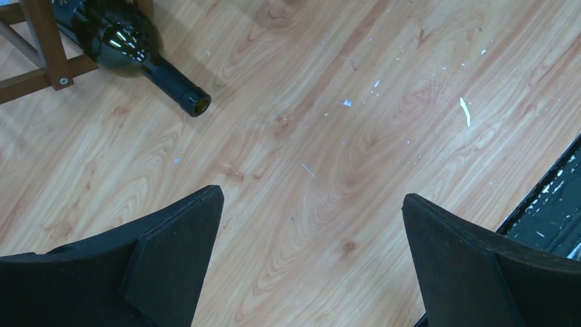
If each half of the frame held a separate inventory, which half's inventory, left or right, would contain the bottle at (103, 22)?
=> left
In the camera image, does the bottle at (103, 22) fail to be on the gripper's right?
=> yes
